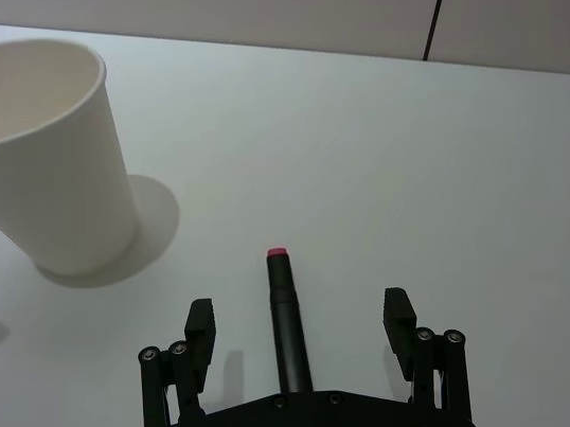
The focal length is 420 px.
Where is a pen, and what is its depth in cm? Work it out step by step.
Position in the image: (286, 316)
Endpoints: (272, 322), (299, 318)
Size in the image = sqrt((299 - 272)^2 + (322 - 318)^2) = 27 px
Actual size: about 1.7 cm
Distance = focal length * actual size / size in the image = 420 * 1.7 / 27 = 26.4 cm
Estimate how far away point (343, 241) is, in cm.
31.7
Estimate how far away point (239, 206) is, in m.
0.330
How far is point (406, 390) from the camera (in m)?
0.255
